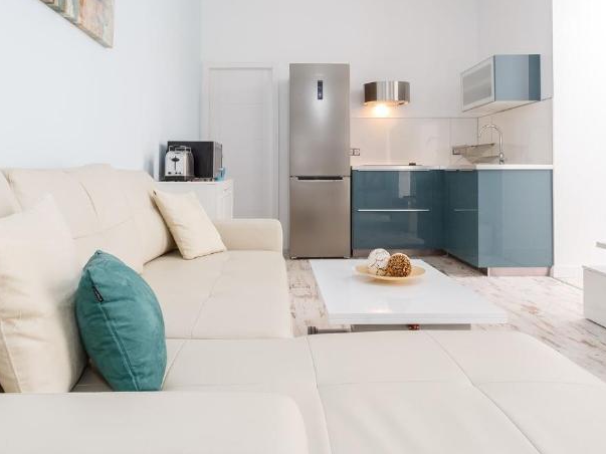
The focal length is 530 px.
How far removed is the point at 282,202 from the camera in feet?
19.0

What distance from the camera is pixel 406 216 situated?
210 inches

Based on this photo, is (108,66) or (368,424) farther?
(108,66)

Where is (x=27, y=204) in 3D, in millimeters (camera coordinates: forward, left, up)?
(1363, 719, 60)

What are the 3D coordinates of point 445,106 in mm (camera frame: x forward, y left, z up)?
(5775, -1566, 1325)

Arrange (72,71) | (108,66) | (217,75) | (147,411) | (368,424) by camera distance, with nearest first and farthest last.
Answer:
1. (147,411)
2. (368,424)
3. (72,71)
4. (108,66)
5. (217,75)

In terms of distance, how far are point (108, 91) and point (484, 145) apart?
374 cm

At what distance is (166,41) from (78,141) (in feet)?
6.26

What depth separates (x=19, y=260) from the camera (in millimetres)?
867

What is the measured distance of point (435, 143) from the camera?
5809 mm

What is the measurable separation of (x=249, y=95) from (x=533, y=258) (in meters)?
3.27

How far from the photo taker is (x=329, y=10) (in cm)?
569

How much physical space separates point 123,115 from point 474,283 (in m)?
2.93

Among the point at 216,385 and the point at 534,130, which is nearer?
the point at 216,385

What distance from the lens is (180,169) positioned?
12.5 ft

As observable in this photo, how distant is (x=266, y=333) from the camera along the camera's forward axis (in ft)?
4.84

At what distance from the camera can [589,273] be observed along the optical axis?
3115 mm

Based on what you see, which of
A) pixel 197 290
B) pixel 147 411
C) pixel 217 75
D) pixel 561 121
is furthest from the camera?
pixel 217 75

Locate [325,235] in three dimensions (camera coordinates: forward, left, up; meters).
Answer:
(5.33, -0.22, -0.08)

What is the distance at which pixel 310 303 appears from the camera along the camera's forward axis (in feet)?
11.4

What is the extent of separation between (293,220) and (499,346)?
406 centimetres

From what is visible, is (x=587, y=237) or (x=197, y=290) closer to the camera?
(x=197, y=290)

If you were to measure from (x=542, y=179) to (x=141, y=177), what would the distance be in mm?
3234
